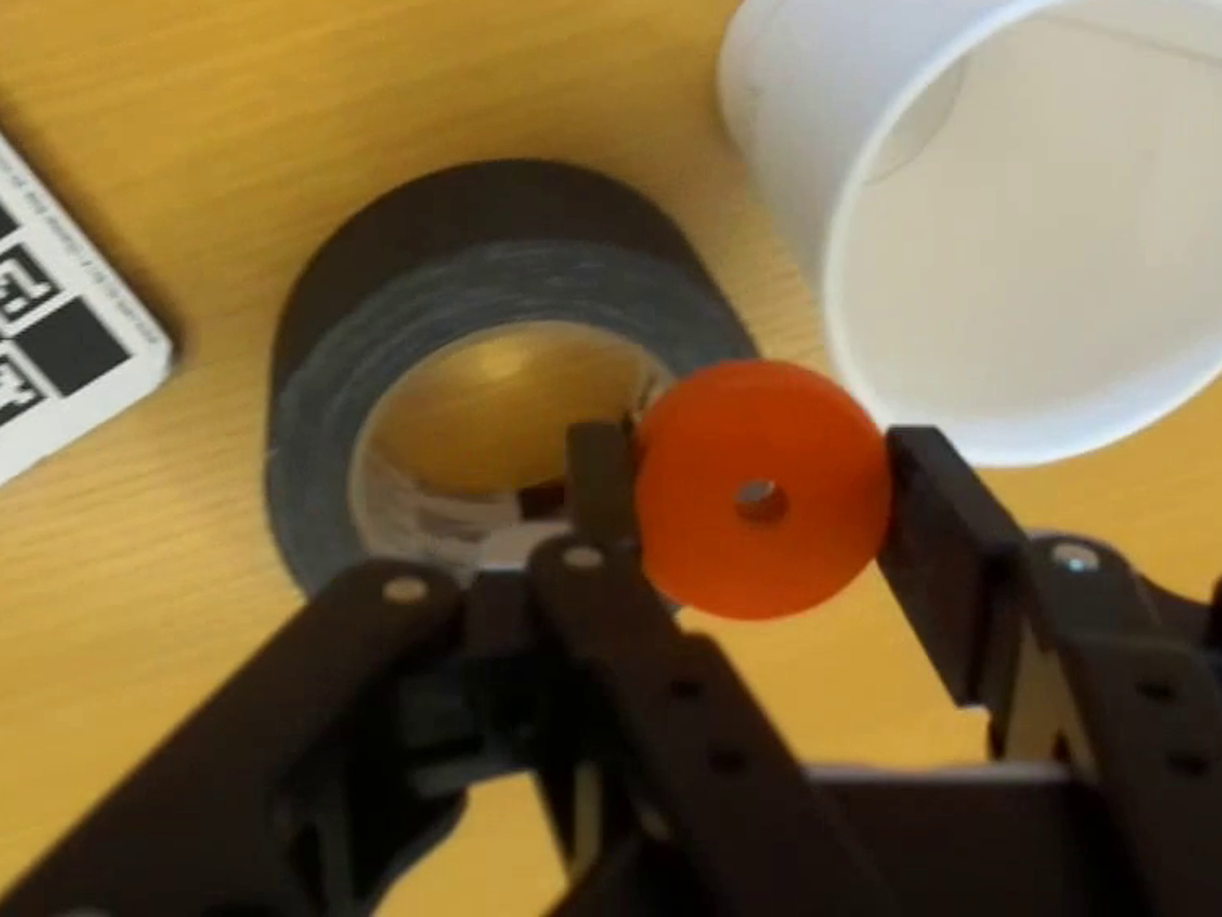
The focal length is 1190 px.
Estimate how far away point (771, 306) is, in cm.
32.2
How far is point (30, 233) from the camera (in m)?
0.270
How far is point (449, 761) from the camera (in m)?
0.117
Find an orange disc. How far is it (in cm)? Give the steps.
Position in the image: (762, 561)
Edge pixels: (762, 360), (762, 620)
Span in pixels = 620 - 360 = 260 px
Physical span: about 3.6 cm
Distance = focal length * physical span / span in pixels = 1190 * 3.6 / 260 = 16.5 cm
